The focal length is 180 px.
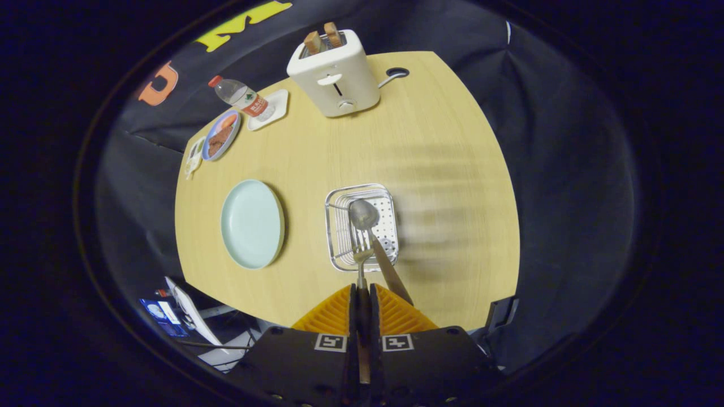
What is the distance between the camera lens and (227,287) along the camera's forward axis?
356 mm

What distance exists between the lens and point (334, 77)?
0.196 m

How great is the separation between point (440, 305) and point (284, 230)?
31.8cm

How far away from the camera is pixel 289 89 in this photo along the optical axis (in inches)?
14.77

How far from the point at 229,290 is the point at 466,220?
619mm

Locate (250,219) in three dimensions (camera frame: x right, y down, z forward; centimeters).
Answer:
(-25.5, 3.1, 33.9)

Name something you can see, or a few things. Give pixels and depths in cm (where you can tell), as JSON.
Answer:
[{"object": "white toaster", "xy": [335, 76], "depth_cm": 19.5}, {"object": "water bottle", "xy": [242, 97]}, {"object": "spoon", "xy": [363, 213], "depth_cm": 27.0}, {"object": "wire cutlery holder", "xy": [335, 226]}, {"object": "fork", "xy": [361, 265]}, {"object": "round wooden table", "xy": [452, 169], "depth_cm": 27.0}]

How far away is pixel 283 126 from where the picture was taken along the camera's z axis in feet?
1.170

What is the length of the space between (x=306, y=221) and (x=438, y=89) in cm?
41.2

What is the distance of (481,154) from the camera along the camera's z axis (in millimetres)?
259

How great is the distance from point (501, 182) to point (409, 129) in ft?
0.640

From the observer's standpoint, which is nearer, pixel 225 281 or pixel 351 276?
pixel 351 276

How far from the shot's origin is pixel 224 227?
0.331 meters

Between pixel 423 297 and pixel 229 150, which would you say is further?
pixel 229 150

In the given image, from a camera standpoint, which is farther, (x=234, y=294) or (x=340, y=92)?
(x=234, y=294)

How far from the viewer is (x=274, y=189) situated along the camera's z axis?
340mm

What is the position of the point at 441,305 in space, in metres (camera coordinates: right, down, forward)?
(0.128, 0.196, 0.250)

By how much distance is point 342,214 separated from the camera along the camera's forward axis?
30.3 centimetres
